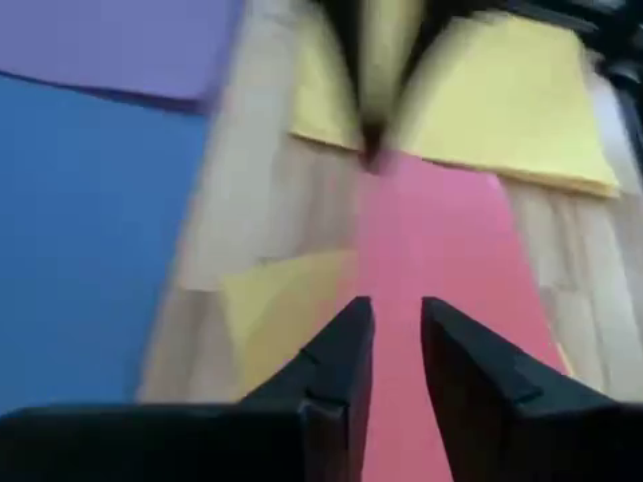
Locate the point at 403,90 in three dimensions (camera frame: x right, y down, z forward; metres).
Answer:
(0.031, -0.056, 0.158)

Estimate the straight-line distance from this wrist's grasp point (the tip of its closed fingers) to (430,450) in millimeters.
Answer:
202

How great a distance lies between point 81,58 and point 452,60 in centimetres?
34.6

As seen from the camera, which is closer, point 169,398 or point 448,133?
point 169,398

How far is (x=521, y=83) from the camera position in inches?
17.93

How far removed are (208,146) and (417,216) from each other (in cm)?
17.6

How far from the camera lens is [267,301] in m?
0.300

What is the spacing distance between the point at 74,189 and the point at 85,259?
55 mm

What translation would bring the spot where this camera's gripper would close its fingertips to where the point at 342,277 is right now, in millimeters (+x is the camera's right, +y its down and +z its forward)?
(-4, 7, 208)

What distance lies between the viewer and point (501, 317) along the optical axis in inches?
12.52

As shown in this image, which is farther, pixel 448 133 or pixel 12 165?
pixel 448 133

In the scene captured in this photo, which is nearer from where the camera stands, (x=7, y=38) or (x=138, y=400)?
(x=138, y=400)

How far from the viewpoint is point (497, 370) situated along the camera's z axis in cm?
6.5

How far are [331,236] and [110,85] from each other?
21.7 centimetres

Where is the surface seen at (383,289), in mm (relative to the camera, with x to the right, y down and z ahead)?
(46, 36, 316)

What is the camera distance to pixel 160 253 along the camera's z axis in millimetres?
304

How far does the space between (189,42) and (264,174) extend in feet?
0.504

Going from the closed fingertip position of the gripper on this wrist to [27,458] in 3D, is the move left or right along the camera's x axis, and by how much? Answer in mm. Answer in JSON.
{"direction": "left", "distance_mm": 44}

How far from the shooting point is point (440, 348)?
0.278 feet

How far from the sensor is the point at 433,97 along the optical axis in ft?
1.379

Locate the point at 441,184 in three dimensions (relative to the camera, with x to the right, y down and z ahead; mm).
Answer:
(105, -50, 371)

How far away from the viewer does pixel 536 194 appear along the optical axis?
0.385 metres

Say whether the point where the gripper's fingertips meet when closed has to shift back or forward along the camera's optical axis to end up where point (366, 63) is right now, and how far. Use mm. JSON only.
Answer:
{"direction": "forward", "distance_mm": 42}

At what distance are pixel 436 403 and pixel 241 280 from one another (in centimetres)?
23.0

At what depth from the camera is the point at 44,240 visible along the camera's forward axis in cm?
29.6
